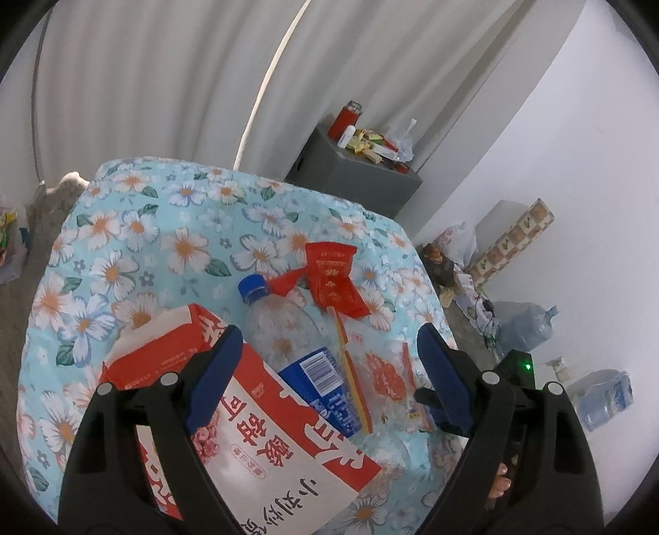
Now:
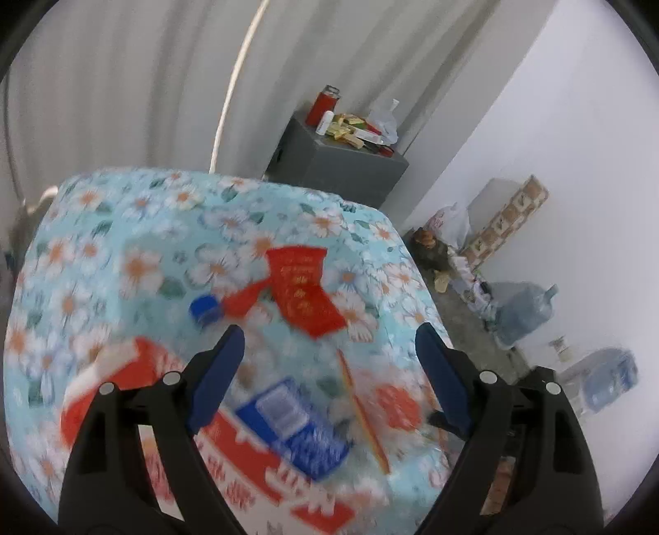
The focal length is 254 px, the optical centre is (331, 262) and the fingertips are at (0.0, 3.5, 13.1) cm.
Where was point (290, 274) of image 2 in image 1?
[324, 266]
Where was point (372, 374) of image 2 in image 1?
[388, 358]
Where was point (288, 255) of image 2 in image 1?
[323, 249]
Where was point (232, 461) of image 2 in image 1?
[273, 418]
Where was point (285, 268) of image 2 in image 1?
[320, 261]
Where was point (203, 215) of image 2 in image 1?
[245, 209]
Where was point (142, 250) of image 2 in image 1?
[190, 232]
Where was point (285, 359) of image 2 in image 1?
[316, 336]
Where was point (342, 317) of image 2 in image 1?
[366, 306]
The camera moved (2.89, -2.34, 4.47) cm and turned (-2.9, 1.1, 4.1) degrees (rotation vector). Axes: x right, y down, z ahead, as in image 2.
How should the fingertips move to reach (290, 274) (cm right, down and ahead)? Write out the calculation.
Same point in image 1: (324, 266)
Lens distortion: small
Without the rotation = (324, 266) rotated by (2.9, -1.1, -4.1) degrees = (319, 254)
Disparity in x = 319 - 290 = 29 px
Pixels from centre = 319 - 331 = -12 px
Depth = (focal length · move right - pixels from centre · move ahead) / disparity = (254 · 2.89 - (-12) · 4.47) / 29 = (734.06 - (-53.64)) / 29 = 787.7 / 29 = 27.2 cm
Right of the camera = (x - centre x) · depth / focal length = (290 - 331) · 27.2 / 254 = -4.4 cm
Down from the camera = (y - centre y) · depth / focal length = (274 - 262) · 27.2 / 254 = 1.3 cm
Offset = (right, down, depth) - fingertips = (-4.4, 1.3, 27.2) - (0.0, 3.5, 13.1) = (-4.4, -2.2, 14.1) cm
Between the fingers? no
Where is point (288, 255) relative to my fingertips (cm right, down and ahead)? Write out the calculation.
Same point in image 1: (323, 249)
Lens distortion: small
Without the rotation = (323, 249) rotated by (2.9, -1.1, -4.1) degrees = (317, 237)
Disparity in x = 317 - 288 = 29 px
Pixels from centre = 317 - 331 = -14 px
Depth = (focal length · move right - pixels from centre · move ahead) / disparity = (254 · 2.89 - (-14) · 4.47) / 29 = (734.06 - (-62.58)) / 29 = 796.64 / 29 = 27.5 cm
Right of the camera = (x - centre x) · depth / focal length = (288 - 331) · 27.5 / 254 = -4.7 cm
Down from the camera = (y - centre y) · depth / focal length = (255 - 262) · 27.5 / 254 = -0.8 cm
Offset = (right, down, depth) - fingertips = (-4.7, -0.8, 27.5) - (0.0, 3.5, 13.1) = (-4.7, -4.3, 14.4) cm
Between the fingers? no
